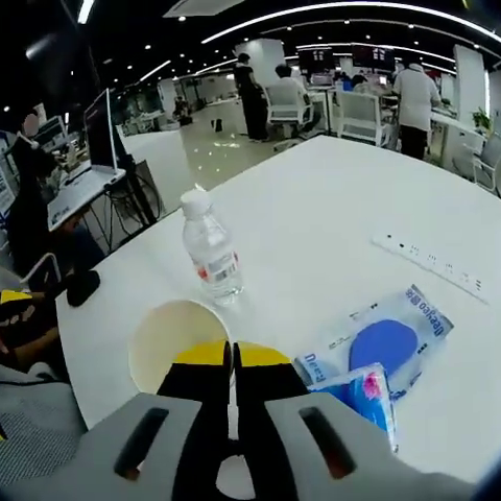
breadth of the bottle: 5 centimeters
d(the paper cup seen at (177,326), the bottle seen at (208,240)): 13 centimeters
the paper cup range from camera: 14 centimeters
